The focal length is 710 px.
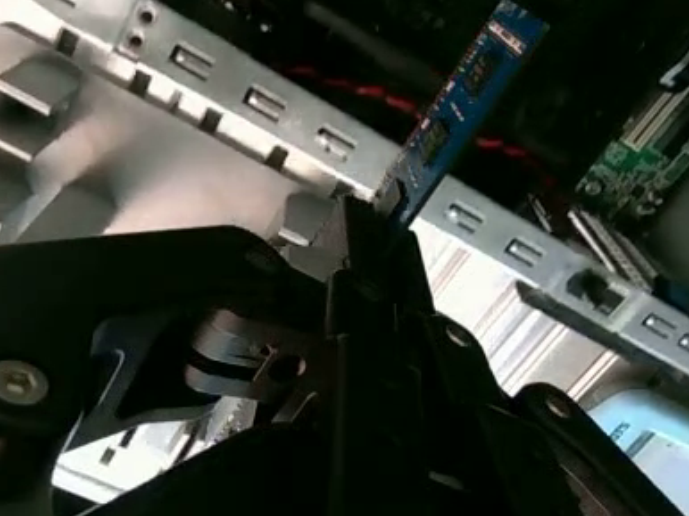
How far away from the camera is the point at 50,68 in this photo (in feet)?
1.140

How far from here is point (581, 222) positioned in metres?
0.341

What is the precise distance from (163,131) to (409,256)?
0.813ft

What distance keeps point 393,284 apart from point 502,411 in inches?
1.54

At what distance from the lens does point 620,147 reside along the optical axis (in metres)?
0.363

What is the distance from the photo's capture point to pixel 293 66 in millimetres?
203

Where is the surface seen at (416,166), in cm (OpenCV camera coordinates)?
(1.6, -2.0, 15.8)

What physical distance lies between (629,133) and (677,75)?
0.067m

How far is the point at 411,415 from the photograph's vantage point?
0.300 ft

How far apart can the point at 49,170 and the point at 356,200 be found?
0.264 meters

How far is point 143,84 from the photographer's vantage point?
1.183 feet

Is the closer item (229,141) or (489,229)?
(489,229)

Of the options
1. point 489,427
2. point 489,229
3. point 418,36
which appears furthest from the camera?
point 418,36

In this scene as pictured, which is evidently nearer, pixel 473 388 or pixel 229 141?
pixel 473 388

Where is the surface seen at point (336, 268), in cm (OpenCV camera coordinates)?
(-0.2, 0.2, 14.0)

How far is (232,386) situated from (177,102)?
0.913ft

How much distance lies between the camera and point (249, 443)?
84mm

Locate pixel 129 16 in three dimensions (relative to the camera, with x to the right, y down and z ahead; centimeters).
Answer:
(-5.6, -6.2, 18.5)

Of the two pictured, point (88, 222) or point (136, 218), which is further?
point (136, 218)

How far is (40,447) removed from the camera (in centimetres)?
7.1

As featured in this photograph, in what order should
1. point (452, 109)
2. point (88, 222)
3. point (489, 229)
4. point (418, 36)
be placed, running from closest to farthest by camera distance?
1. point (452, 109)
2. point (489, 229)
3. point (418, 36)
4. point (88, 222)

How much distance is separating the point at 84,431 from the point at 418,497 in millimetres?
47

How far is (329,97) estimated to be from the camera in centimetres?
20.5
